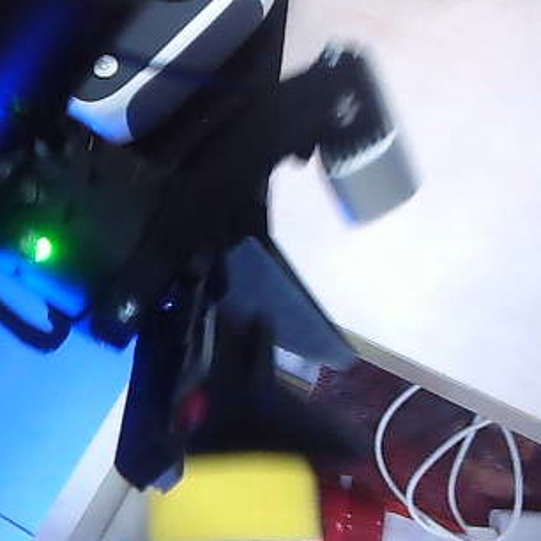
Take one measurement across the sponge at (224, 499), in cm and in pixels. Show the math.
Real size ~ 10.1 cm
Edges: (149, 503), (317, 495)
Size in the image = sqrt((317 - 149)**2 + (503 - 495)**2) = 168 px
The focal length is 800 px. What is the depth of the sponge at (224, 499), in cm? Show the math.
Distance = focal length * real size / size in the image = 800 * 10.1 / 168 = 48.1 cm
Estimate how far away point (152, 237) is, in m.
0.246
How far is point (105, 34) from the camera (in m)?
0.206
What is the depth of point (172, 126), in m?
0.452
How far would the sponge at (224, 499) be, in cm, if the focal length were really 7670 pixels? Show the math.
Distance = focal length * real size / size in the image = 7670 * 10.1 / 168 = 461.1 cm
